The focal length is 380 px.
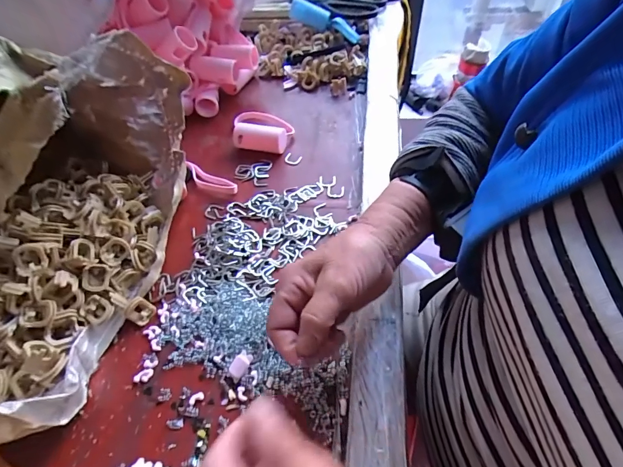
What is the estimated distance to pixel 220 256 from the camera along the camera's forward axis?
1.253 ft

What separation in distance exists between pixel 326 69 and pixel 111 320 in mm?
446

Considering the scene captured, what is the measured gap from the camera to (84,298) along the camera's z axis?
0.333 meters

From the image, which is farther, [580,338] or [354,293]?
[354,293]

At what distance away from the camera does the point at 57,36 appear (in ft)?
1.427

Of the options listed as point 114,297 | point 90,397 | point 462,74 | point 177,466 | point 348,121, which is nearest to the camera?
point 177,466

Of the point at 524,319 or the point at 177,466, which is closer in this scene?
the point at 524,319

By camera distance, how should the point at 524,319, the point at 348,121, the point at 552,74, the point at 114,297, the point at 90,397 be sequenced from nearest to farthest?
1. the point at 524,319
2. the point at 552,74
3. the point at 90,397
4. the point at 114,297
5. the point at 348,121

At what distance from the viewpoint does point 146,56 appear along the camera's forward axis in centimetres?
36.4

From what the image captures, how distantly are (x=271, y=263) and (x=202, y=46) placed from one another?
1.063 feet

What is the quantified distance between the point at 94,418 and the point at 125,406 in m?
0.024

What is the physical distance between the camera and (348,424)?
0.933 feet

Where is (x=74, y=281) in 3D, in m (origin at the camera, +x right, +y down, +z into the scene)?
(-0.205, 0.041, 0.326)

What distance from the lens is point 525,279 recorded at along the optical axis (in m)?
0.175

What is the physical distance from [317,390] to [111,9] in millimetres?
482

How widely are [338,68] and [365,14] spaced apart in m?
0.122

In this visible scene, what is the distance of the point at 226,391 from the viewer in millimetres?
310

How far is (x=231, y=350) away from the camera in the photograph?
326mm

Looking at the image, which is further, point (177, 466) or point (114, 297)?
point (114, 297)

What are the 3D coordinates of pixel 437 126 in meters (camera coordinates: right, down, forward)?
(0.108, -0.092, 0.324)

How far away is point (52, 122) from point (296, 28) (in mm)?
455

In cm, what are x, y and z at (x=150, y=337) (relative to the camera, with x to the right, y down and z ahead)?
(-14.6, 9.4, 34.1)

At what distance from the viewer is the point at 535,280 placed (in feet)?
0.561
